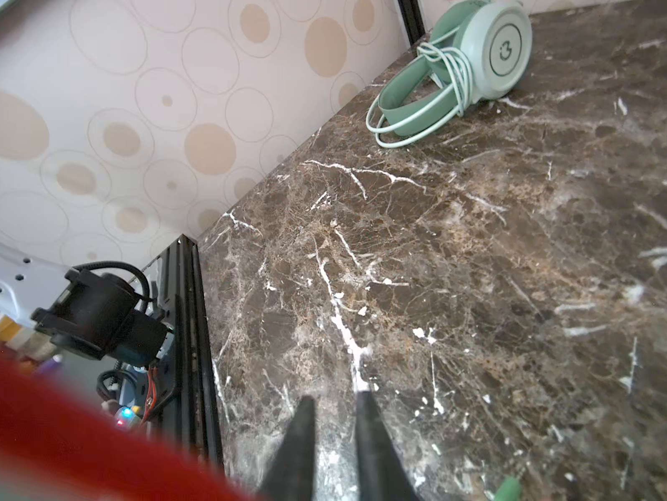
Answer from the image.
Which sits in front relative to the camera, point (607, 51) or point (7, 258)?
Point (7, 258).

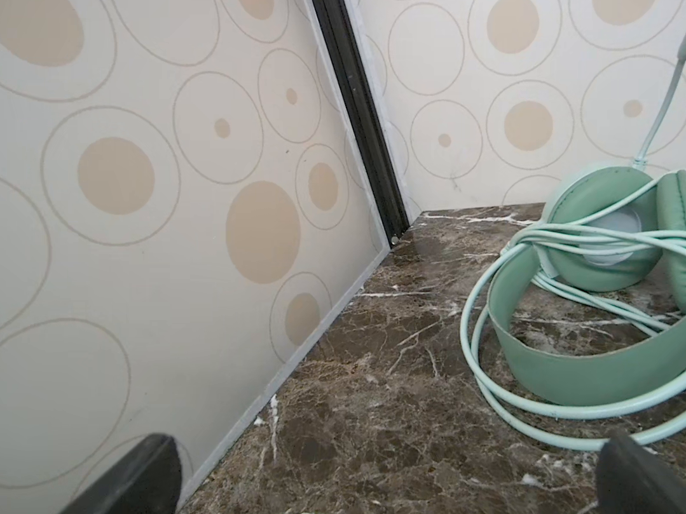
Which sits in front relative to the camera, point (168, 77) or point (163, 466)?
Point (163, 466).

